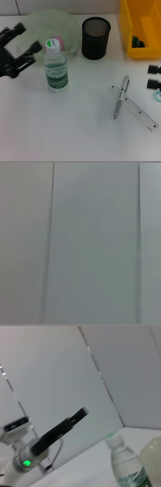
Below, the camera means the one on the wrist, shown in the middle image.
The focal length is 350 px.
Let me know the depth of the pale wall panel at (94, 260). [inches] Maybe 30.7 inches.
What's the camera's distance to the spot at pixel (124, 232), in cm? Somewhere near 90.3 centimeters.
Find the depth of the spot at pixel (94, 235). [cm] 79.9 centimeters, roughly.
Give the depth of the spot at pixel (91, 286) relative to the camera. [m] Depth: 0.755 meters.
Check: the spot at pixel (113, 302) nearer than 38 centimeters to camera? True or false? false
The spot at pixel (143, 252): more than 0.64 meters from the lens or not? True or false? true
